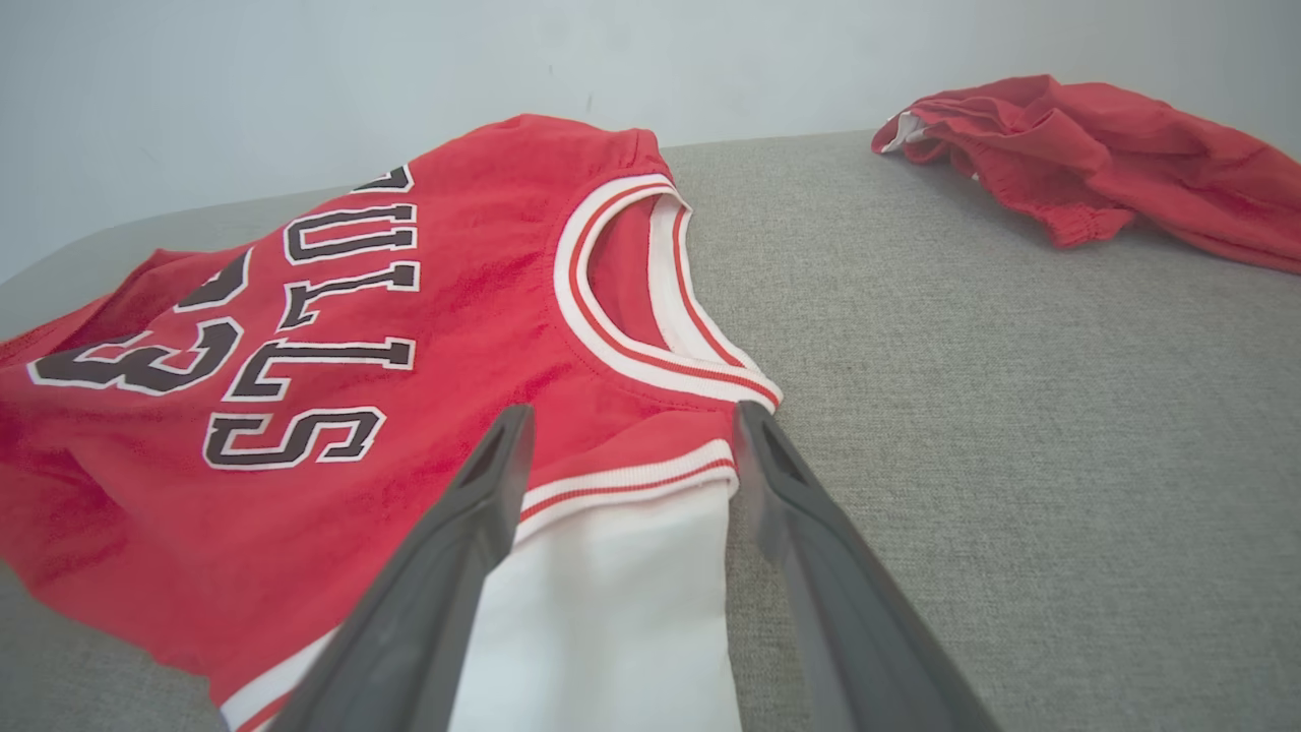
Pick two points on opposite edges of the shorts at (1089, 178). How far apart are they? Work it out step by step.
True size ≈ 7.0 cm
Edge pixels: (1081, 244), (1103, 83)
Size in pixels = √((1103 − 1081)² + (244 − 83)²) = 162 px
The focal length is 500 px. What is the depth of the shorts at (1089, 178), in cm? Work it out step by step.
Depth = focal length × true size ÷ size in pixels = 500 × 7.0 ÷ 162 = 21.6 cm
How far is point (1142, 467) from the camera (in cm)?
15.5
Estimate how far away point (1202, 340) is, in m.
0.19
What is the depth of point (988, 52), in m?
0.46
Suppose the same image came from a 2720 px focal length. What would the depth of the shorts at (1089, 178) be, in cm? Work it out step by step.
Depth = focal length × true size ÷ size in pixels = 2720 × 7.0 ÷ 162 = 117.5 cm
